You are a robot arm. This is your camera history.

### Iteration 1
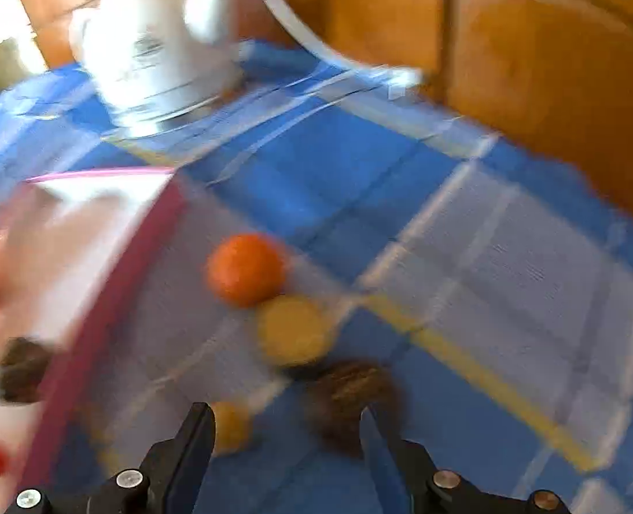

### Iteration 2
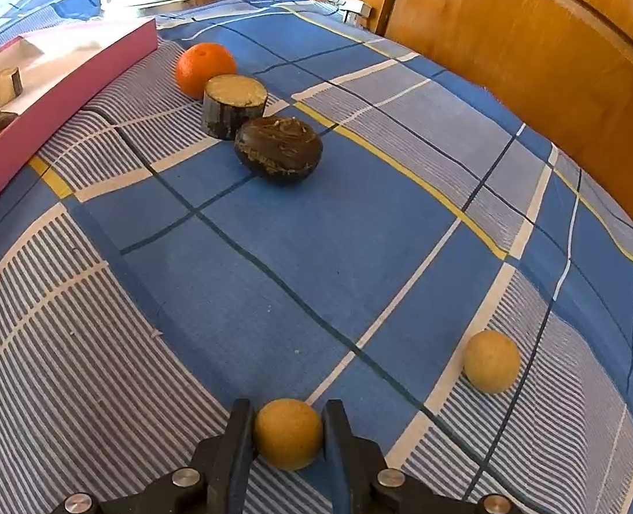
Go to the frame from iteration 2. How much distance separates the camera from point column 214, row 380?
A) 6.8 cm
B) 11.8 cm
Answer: B
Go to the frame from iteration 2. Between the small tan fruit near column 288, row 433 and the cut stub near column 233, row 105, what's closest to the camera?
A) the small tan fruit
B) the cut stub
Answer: A
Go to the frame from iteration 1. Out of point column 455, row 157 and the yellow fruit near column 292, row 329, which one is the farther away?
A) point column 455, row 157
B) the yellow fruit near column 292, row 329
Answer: A
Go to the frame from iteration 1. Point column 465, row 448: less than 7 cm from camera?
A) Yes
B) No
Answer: B
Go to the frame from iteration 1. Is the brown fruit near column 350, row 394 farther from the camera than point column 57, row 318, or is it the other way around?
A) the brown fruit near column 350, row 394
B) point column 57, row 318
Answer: B
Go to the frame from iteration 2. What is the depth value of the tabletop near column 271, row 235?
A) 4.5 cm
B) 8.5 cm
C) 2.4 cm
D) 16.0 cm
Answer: D
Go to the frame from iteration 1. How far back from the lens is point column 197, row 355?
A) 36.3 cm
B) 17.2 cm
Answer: B
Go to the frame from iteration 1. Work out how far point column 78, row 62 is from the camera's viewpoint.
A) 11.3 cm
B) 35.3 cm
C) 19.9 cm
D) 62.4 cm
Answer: D
